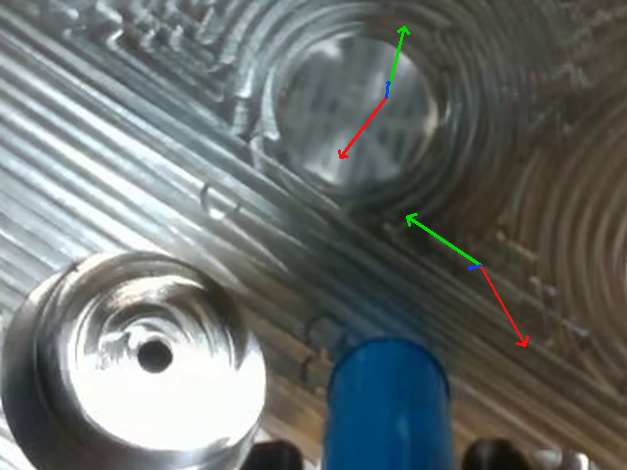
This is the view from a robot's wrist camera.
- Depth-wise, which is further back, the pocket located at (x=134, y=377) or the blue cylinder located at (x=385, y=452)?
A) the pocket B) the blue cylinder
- A) the pocket
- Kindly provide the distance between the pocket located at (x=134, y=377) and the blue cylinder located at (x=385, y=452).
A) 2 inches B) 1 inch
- A) 2 inches
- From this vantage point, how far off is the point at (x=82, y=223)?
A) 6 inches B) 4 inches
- A) 6 inches
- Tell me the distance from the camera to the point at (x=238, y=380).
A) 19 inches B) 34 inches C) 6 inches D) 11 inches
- C) 6 inches
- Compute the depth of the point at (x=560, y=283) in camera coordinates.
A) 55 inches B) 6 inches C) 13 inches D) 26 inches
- B) 6 inches
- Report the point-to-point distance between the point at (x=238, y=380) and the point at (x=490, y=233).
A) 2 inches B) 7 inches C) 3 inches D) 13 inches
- A) 2 inches
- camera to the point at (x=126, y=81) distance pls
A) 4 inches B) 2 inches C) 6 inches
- C) 6 inches
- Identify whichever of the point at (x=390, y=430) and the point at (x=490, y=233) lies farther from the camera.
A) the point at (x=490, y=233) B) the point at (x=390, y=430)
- A) the point at (x=490, y=233)
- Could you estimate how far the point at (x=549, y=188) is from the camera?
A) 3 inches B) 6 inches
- B) 6 inches
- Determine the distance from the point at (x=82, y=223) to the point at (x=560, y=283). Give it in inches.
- 3 inches.
